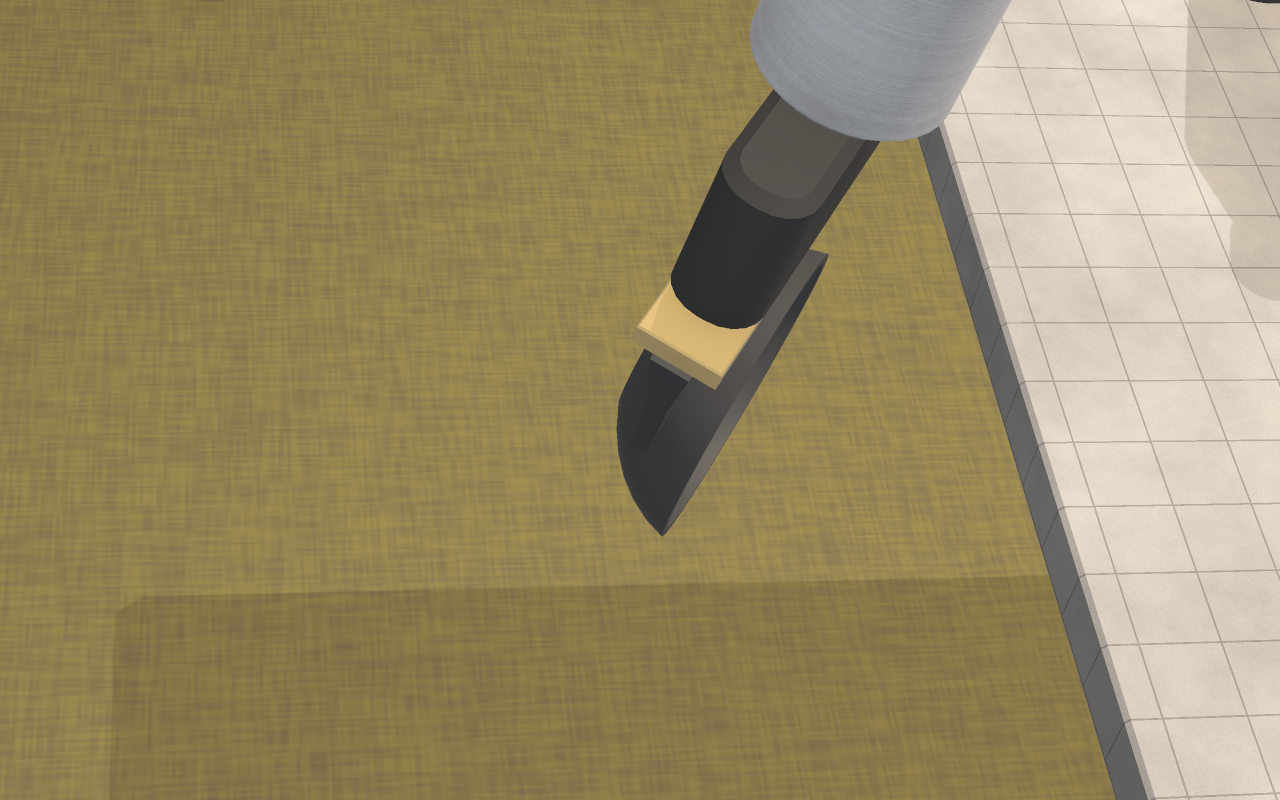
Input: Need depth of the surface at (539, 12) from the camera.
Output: 8.1 ft
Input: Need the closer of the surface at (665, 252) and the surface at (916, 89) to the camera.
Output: the surface at (916, 89)
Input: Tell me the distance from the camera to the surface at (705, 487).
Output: 6.7 ft
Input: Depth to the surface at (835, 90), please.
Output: 1.7 ft
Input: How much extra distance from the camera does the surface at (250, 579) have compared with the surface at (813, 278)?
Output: 4.2 ft
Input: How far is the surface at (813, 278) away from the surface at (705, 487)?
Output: 4.6 ft
